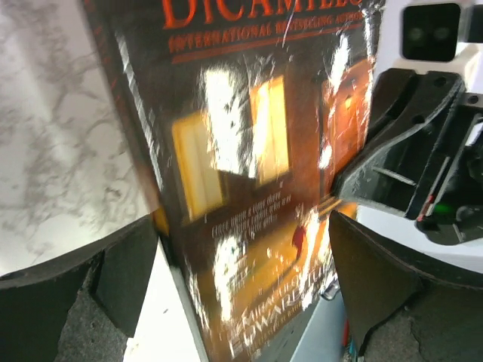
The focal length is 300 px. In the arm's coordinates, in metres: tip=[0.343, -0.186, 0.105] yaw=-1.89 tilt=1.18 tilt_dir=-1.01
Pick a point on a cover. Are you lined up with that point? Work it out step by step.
Cover: pixel (242, 96)
Going straight down, the gripper lands at: (242, 219)
Gap right in the image ≈ -0.033 m
Gap up in the image ≈ 0.052 m
Image right, in the arm's axes = (cos(yaw), sin(yaw)) = (cos(-1.89), sin(-1.89)) = (-0.314, -0.949)
Image up, in the arm's axes = (-sin(yaw), cos(yaw)) = (0.949, -0.314)
Move = gap right × image right + gap up × image up = -0.033 × (-0.314, -0.949) + 0.052 × (0.949, -0.314) = (0.060, 0.015) m
Target = tip + move = (0.343, -0.186) + (0.060, 0.015) = (0.403, -0.171) m
Distance to move = √(0.060² + 0.015²) = 0.062 m
Lined up (within 0.02 m)? 0.062 ≥ 0.02, so no
